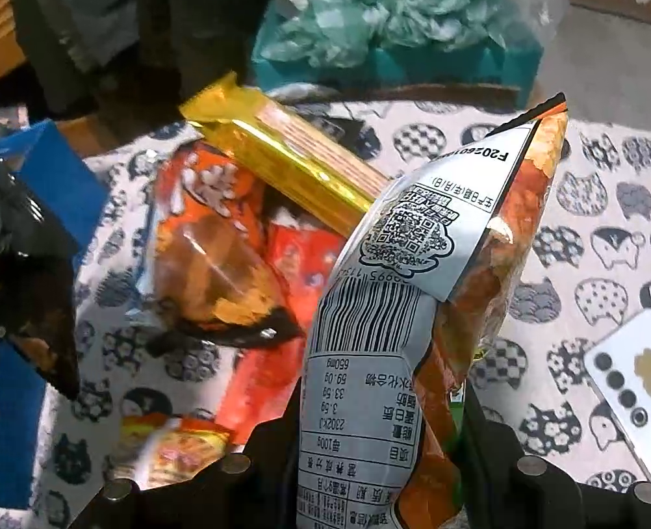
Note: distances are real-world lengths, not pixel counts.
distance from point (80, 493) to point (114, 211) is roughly 0.245 meters
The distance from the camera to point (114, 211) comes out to 0.341 meters.
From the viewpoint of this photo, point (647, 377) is 0.186 meters away.
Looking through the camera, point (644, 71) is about 0.872 meters away.
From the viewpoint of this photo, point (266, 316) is 0.211 meters away.
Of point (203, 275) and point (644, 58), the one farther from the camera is point (644, 58).
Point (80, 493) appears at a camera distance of 0.210 meters.
